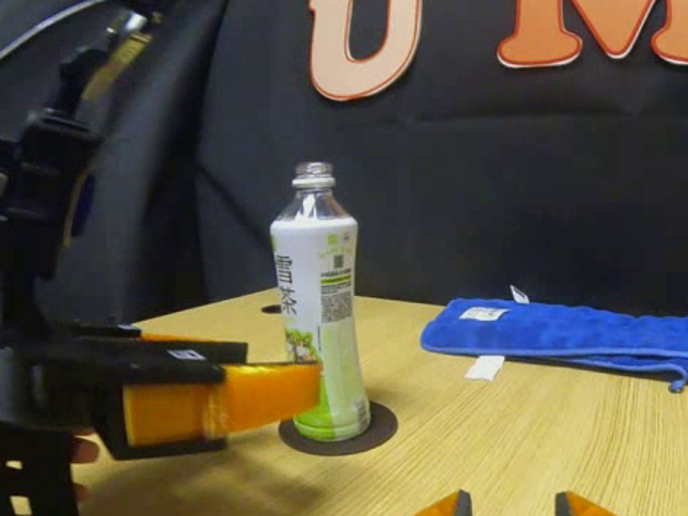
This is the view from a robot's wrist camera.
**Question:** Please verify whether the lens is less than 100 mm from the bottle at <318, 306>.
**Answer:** nope

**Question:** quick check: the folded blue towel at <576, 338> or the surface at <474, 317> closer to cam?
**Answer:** the folded blue towel at <576, 338>

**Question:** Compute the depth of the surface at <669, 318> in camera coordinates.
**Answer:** 425 mm

